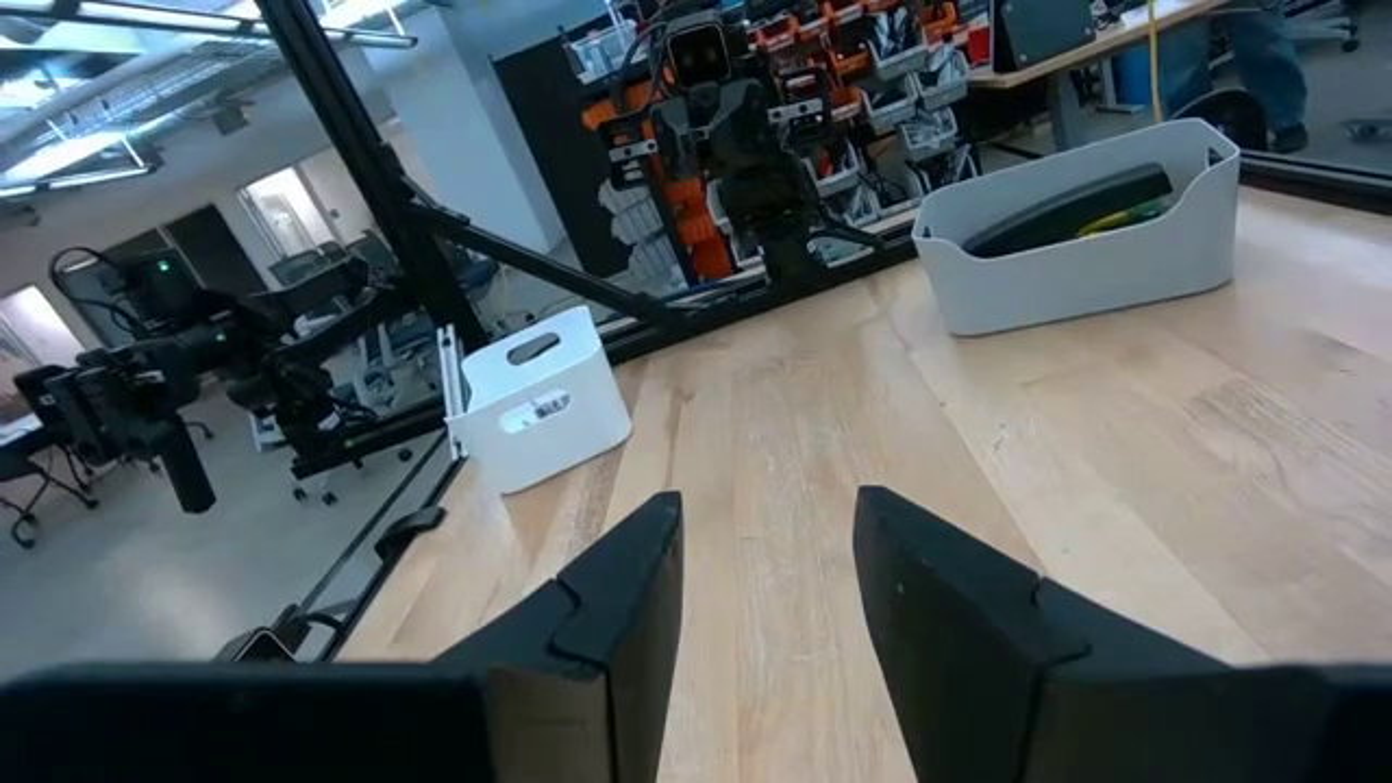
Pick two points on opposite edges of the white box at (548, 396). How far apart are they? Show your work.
Actual span ~ 12.9 cm
Endpoints: (457, 439), (609, 369)
Apparent span = sqrt((609 - 457)**2 + (439 - 369)**2) = 167 px
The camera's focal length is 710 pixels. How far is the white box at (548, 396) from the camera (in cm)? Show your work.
Distance = focal length * actual span / apparent span = 710 * 12.9 / 167 = 54.8 cm
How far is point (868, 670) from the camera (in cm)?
29.0
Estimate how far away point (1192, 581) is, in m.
0.267
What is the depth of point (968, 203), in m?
0.570
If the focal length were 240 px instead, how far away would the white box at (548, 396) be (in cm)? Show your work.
Distance = focal length * actual span / apparent span = 240 * 12.9 / 167 = 18.5 cm
